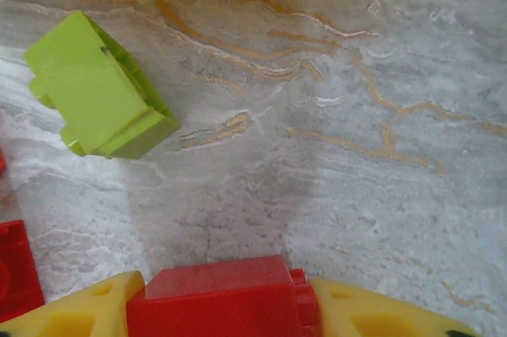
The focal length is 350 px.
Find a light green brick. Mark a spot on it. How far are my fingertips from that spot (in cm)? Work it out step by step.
Where the fingertips would meet: at (228, 294), depth ≈ 9.3 cm
Light green brick: at (99, 93), depth ≈ 8.3 cm
Forward = object depth - fingertip depth = 8.3 - 9.3 = -1.0 cm
Right of the fingertips ≈ -3.1 cm
Down from the fingertips ≈ -5.2 cm
Total distance = √(forward² + right² + down²) = √((-1.0)² + (-3.1)² + (-5.2)²) = 6.1 cm
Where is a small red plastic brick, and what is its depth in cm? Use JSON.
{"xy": [223, 309], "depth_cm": 7.5}
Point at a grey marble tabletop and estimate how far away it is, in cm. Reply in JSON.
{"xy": [312, 173], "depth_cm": 10.7}
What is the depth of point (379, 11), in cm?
10.7
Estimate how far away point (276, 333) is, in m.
0.074
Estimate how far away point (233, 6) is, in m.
0.112
